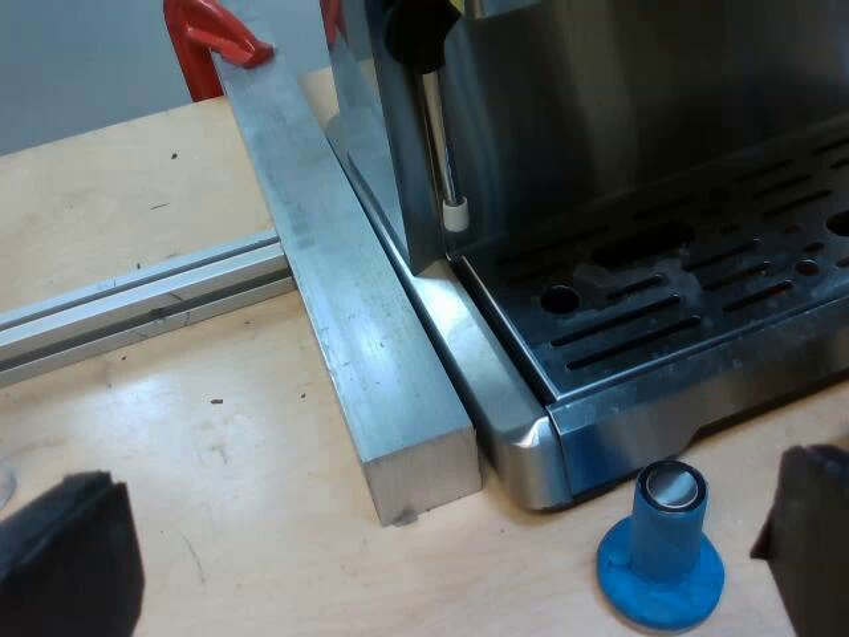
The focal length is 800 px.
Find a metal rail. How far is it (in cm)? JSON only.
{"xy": [133, 297], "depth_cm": 47.1}
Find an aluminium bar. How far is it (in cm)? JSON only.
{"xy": [337, 280], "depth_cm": 42.3}
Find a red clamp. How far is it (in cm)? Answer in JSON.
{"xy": [214, 32], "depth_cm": 62.6}
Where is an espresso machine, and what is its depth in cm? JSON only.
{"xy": [622, 145], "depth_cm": 41.3}
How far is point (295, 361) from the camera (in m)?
0.457
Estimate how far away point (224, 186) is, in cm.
59.1
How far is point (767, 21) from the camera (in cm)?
40.0
